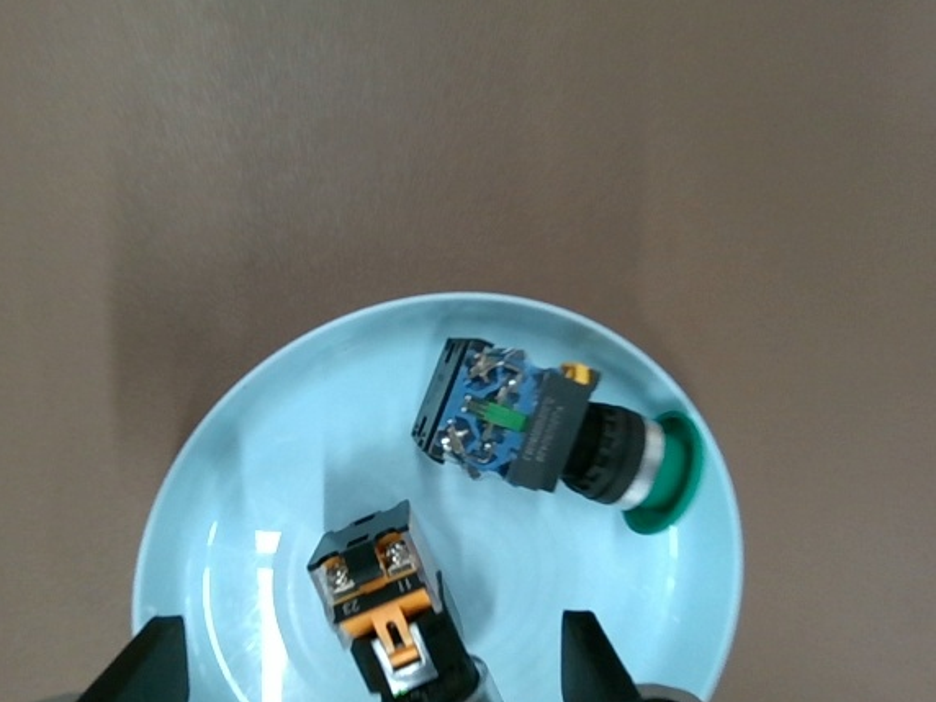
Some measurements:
Question: What's the forward offset of the blue-and-teal switch @ <544, 431> from the fingertips along the tool axis, in meters?
Answer: 0.010 metres

Question: Tell me the sideways offset of the blue-and-teal switch @ <544, 431> relative to the end effector. (Unit: meters)
Answer: right: 0.044 metres

Question: whats the distance gripper tips -> the orange switch @ <398, 634>
(Unit: meters)
Answer: 0.006 metres

Question: Which way in the onboard image, up or down, gets the tool pointing at the blue-and-teal switch @ <544, 431>?
Answer: up

